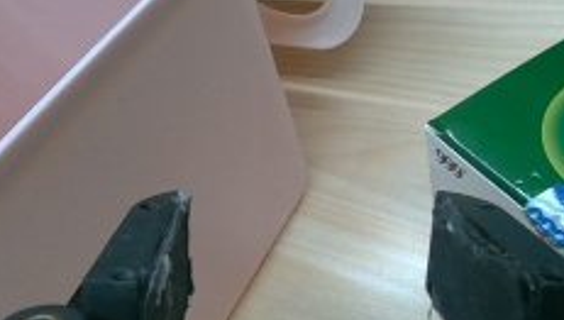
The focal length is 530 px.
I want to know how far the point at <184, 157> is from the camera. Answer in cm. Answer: 16.8
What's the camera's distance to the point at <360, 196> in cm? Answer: 23.8
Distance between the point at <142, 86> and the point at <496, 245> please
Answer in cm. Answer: 10.3
